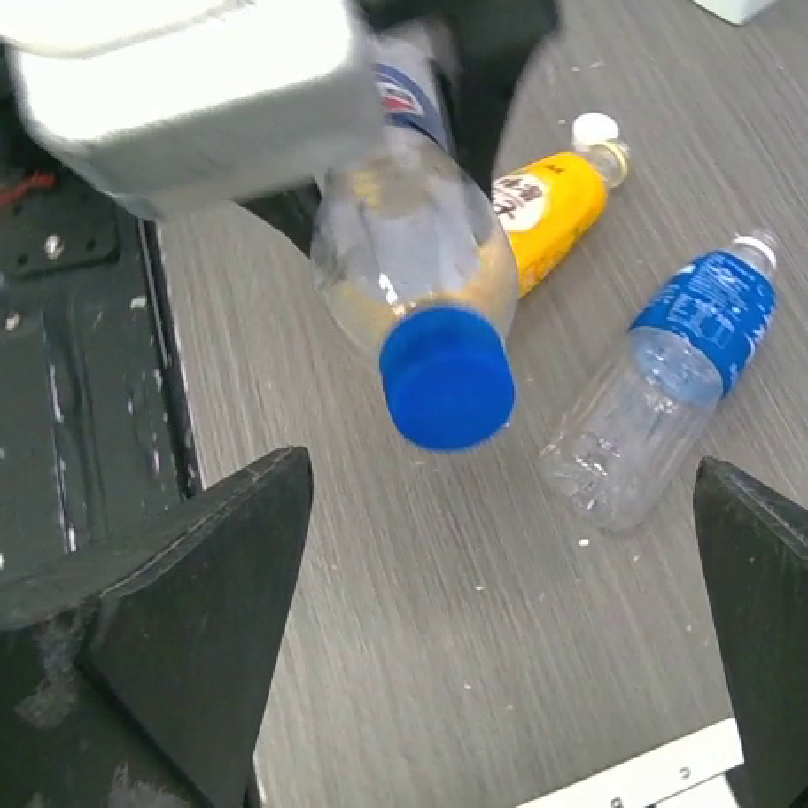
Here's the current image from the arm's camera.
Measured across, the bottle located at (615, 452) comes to 61 mm.
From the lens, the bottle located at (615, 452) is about 381 mm away.
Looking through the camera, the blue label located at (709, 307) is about 425 mm away.
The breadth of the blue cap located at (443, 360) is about 29 mm.
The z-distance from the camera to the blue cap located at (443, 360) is 171 mm.
